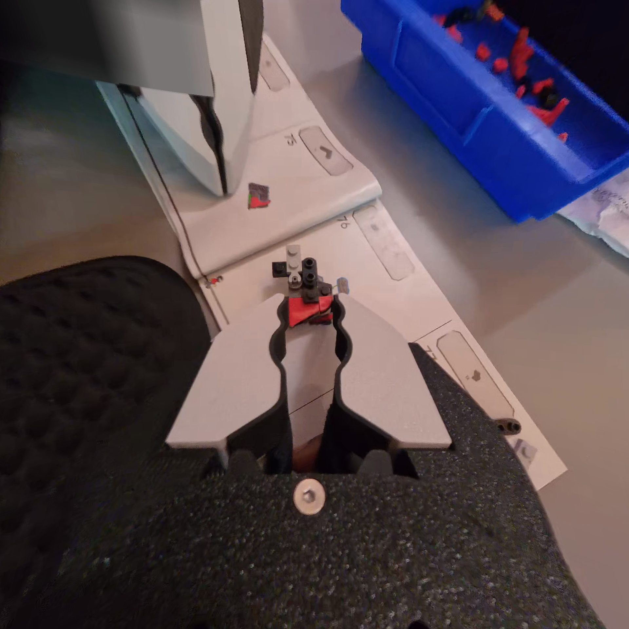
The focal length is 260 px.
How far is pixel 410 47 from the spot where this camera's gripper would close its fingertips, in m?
0.163

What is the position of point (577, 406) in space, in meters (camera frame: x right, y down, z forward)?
(0.146, 0.051, 0.147)

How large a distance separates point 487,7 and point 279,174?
24.4 centimetres

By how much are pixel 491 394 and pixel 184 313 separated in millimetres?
174

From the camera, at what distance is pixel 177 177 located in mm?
177

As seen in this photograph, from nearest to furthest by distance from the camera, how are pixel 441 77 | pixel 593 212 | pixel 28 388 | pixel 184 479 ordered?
pixel 184 479, pixel 28 388, pixel 441 77, pixel 593 212

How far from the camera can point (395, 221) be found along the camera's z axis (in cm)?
17.5

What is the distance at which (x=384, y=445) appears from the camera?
64 millimetres

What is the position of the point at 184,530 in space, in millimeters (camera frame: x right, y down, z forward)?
(-22, 37, 45)

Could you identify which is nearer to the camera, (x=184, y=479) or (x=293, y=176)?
(x=184, y=479)

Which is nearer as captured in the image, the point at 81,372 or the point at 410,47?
the point at 81,372

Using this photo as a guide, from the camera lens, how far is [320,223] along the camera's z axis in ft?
0.563

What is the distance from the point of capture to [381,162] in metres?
0.188

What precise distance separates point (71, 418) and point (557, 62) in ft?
1.333

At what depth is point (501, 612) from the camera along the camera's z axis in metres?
0.038

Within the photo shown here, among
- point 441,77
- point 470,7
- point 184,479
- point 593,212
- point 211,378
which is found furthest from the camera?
point 470,7

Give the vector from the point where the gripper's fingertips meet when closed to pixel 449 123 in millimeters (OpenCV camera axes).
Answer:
(84, -107, 17)

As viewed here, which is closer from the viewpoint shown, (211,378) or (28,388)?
(211,378)

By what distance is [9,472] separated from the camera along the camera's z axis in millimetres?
112

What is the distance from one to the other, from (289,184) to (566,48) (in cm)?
24.5

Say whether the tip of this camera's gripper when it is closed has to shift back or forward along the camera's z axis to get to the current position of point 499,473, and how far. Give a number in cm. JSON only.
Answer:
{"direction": "back", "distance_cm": 8.7}

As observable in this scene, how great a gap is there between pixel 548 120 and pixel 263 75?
209 millimetres

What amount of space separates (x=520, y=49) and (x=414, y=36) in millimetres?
134

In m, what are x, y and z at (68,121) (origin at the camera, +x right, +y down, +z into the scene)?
(-0.174, -0.137, 0.187)

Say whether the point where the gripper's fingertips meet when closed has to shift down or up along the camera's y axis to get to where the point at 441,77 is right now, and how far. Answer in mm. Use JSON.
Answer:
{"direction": "up", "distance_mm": 127}

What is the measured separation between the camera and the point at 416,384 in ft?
0.254

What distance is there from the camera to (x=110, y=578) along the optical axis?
4.1cm
